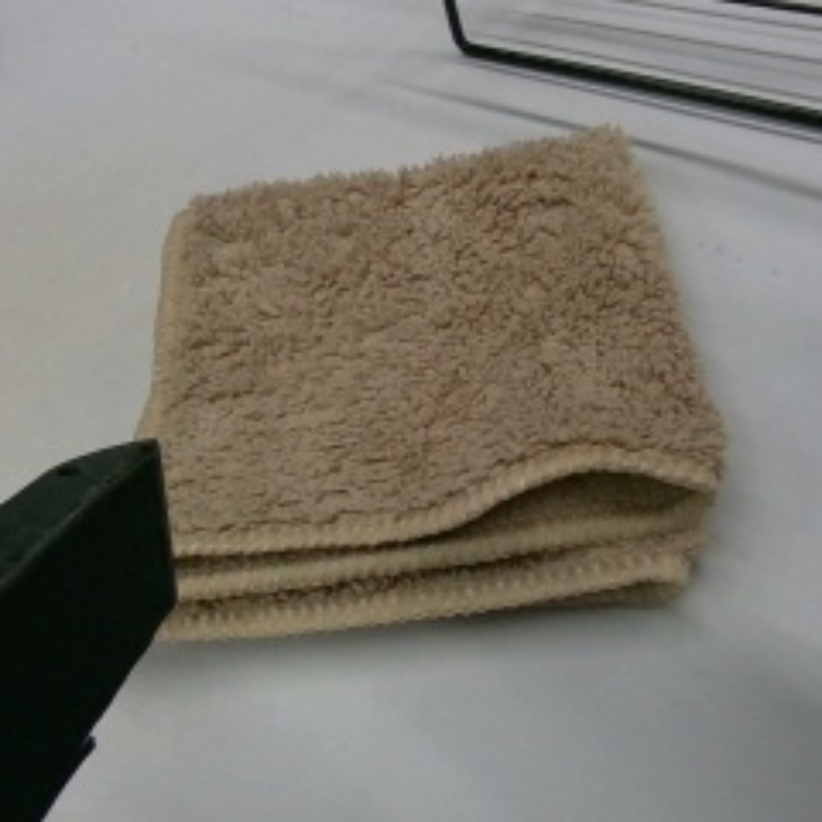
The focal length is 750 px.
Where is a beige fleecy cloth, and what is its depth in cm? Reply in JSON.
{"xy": [433, 419], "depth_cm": 14.7}
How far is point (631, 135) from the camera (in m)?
0.223
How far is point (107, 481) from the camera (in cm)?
7.7
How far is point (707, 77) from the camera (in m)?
0.234
